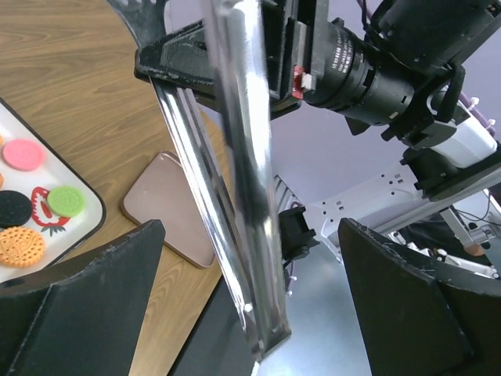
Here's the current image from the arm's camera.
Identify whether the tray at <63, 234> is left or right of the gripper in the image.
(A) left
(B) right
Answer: A
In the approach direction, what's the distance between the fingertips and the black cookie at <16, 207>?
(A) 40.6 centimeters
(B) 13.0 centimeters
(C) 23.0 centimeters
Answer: B
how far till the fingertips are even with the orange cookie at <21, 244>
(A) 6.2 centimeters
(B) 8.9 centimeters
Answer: B
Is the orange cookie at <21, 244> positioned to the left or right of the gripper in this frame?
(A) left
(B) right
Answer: A
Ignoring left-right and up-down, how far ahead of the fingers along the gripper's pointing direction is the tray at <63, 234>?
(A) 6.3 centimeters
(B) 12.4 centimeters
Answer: B
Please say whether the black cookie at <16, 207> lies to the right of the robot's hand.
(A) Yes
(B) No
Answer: B
